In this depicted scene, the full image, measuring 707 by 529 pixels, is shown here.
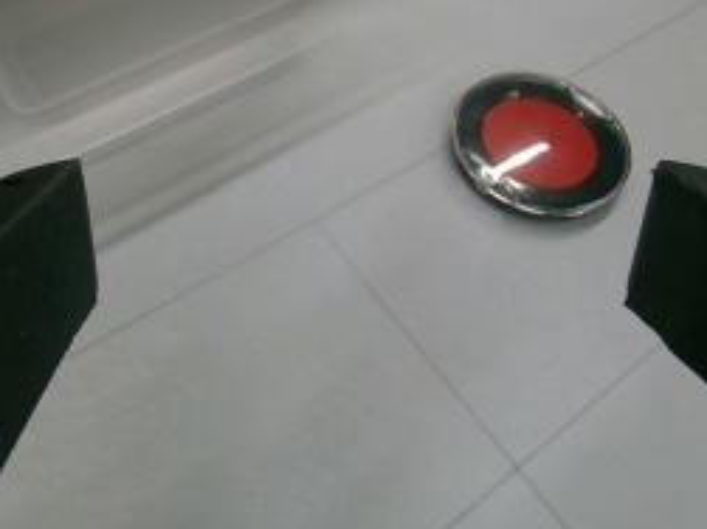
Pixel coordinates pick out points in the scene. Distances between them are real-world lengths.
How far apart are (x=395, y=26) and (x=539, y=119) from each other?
71 mm

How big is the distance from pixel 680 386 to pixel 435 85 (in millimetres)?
130

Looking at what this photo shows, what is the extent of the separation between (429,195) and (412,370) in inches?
2.41

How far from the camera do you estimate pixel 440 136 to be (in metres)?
0.218

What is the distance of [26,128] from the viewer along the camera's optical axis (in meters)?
0.200

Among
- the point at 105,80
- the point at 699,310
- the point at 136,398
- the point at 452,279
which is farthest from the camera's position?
the point at 105,80

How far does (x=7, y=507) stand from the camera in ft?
0.474

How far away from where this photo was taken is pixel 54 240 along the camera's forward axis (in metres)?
0.080

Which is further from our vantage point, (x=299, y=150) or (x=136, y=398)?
(x=299, y=150)

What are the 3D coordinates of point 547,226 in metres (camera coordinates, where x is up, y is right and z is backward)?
(0.013, 0.063, -0.203)

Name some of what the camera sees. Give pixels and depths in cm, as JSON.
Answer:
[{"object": "disc", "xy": [542, 147], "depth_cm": 21.1}]

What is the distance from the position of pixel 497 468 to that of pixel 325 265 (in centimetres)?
7.4

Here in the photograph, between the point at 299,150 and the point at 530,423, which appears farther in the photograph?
the point at 299,150

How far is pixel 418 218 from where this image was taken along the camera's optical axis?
199 mm

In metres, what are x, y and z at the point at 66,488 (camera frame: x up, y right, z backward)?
(-0.055, -0.071, -0.148)

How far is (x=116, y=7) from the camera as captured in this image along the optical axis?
9.17 inches

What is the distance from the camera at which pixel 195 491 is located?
0.152m

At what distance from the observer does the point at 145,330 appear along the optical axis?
0.170 meters
